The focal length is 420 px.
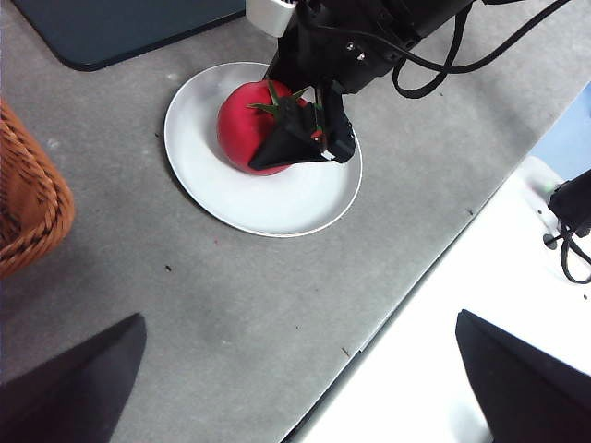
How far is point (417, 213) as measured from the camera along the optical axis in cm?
43.8

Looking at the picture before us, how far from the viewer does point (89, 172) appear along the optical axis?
1.106 feet

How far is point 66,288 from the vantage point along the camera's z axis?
298 mm

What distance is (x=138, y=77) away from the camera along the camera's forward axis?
15.27 inches

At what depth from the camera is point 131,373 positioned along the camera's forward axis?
113 mm

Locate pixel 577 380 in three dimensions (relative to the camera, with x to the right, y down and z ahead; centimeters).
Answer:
(5.4, 3.1, 8.2)

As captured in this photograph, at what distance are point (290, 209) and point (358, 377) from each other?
156mm

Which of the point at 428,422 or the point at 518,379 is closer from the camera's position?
the point at 518,379

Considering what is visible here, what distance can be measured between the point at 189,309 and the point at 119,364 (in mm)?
221

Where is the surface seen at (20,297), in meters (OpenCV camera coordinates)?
(-0.192, 0.052, 0.286)

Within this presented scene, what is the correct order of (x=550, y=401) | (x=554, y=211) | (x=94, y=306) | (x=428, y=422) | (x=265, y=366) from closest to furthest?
(x=550, y=401)
(x=94, y=306)
(x=265, y=366)
(x=428, y=422)
(x=554, y=211)

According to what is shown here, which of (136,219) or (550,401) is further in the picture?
(136,219)

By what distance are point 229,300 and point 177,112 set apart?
0.17m

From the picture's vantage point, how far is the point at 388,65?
302mm

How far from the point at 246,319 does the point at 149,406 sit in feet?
0.29

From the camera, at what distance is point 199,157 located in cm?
37.2

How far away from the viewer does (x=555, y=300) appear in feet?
1.49

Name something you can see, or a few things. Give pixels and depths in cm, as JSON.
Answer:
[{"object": "tomato", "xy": [242, 125], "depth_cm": 33.4}]
